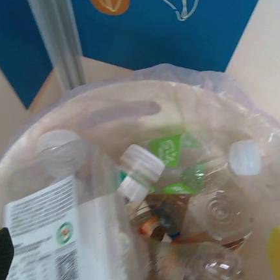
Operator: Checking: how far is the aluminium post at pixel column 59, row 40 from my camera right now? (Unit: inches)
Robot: Roughly 16.5 in
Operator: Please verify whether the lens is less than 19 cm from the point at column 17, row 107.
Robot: No
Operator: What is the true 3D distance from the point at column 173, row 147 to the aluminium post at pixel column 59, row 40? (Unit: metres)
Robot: Roughly 0.279 m
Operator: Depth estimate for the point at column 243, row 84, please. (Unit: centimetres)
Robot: Roughly 41.0 cm
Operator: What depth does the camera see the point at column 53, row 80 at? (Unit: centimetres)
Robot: Roughly 46.8 cm
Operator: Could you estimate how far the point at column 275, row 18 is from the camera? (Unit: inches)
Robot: Roughly 12.1 in
